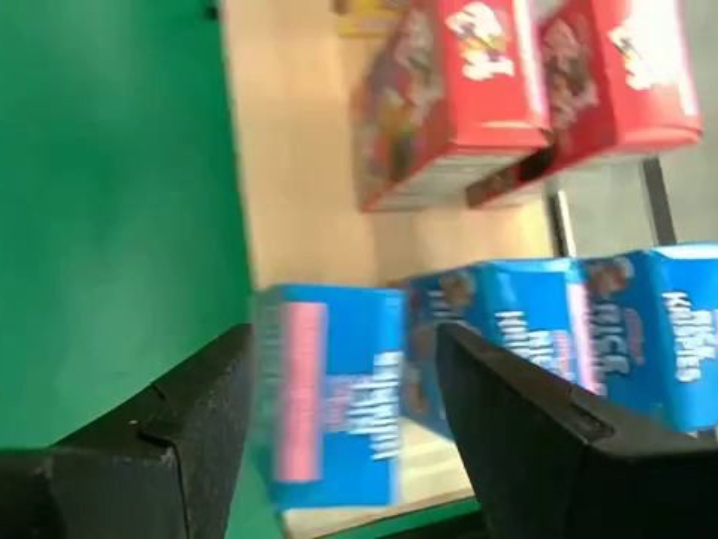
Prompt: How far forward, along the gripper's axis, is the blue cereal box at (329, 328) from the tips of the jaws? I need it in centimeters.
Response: Close to 4.8 centimeters.

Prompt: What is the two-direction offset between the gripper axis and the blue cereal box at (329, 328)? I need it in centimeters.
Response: Move the gripper 0.5 centimeters to the left and 2.0 centimeters down.

